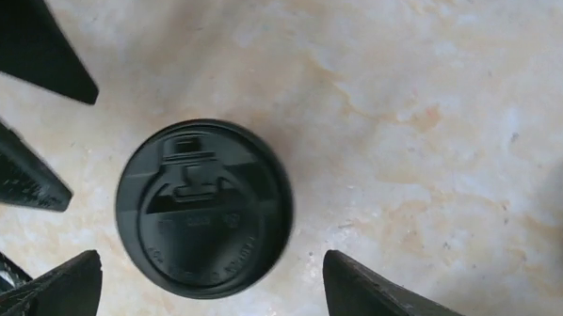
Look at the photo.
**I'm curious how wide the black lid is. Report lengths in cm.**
8.6

